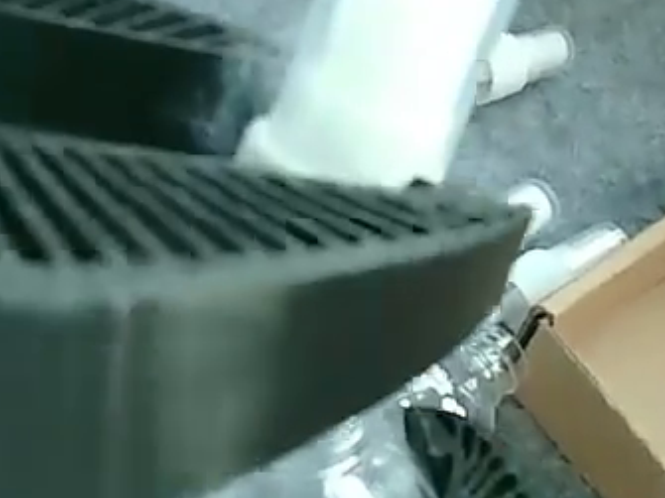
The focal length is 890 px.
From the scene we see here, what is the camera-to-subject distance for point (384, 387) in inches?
2.70

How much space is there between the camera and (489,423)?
0.783 feet

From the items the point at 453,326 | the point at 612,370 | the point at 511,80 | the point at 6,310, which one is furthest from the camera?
the point at 511,80

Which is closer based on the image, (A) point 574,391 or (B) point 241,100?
(B) point 241,100

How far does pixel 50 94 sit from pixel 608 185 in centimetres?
24.5

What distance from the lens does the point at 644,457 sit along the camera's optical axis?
0.217m

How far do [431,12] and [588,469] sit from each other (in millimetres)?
185

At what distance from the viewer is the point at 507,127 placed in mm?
316

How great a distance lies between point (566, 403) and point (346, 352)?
0.185 meters

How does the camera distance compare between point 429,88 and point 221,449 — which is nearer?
point 221,449

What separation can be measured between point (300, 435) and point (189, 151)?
0.051 metres

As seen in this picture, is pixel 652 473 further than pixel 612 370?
No

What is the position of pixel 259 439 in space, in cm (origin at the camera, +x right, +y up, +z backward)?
(-0.5, -1.2, -5.7)

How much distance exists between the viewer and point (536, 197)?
28.6 centimetres

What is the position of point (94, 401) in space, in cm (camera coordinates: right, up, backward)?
(-1.3, -0.8, -4.8)

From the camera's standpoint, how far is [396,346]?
2.71 inches

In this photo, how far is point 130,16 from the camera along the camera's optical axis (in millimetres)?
99

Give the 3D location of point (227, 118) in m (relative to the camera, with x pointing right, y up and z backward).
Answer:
(-0.012, 0.015, -0.102)

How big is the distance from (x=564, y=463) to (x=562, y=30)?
0.567ft

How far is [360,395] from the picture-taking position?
0.066m

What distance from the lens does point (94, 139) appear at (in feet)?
0.325

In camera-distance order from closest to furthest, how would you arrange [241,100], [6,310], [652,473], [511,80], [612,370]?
[6,310], [241,100], [652,473], [612,370], [511,80]
